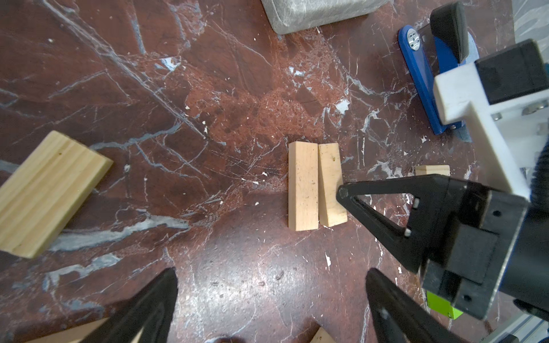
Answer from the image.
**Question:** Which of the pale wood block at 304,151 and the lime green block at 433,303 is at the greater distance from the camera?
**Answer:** The lime green block

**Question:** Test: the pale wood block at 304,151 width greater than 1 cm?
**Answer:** Yes

